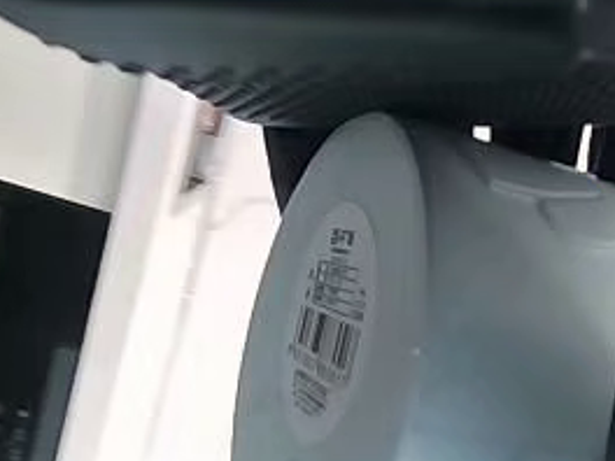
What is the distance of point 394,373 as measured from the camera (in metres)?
0.07

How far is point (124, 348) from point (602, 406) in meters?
0.74

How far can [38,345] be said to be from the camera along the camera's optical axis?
806mm

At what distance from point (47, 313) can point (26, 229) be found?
8.9 cm

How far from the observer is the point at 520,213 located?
7.7cm

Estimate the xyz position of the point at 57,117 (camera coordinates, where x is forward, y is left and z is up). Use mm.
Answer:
(768, 235, 104)

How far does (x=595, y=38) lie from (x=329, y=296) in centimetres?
4.4

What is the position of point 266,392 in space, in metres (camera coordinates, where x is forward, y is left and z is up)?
(0.098, 0.006, -0.023)

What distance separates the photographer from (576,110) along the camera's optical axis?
84 millimetres

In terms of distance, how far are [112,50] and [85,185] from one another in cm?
73.4

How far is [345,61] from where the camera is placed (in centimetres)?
7.2

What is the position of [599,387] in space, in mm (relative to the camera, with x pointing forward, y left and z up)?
(69, -31, -16)

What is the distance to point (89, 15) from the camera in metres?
0.07

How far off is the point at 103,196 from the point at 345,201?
0.72m

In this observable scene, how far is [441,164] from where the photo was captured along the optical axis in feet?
0.26

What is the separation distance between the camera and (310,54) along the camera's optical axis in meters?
0.07

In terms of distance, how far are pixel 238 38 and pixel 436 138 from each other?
0.085ft

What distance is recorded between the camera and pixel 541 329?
7.0 centimetres
